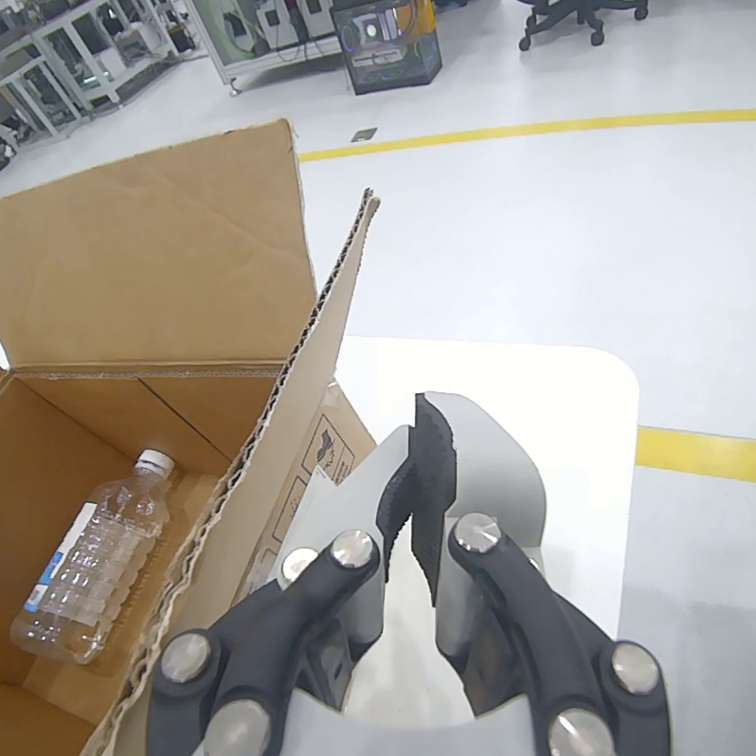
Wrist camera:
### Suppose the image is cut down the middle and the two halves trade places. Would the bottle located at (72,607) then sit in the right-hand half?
yes

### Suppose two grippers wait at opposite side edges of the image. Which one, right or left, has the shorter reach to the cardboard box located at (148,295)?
left

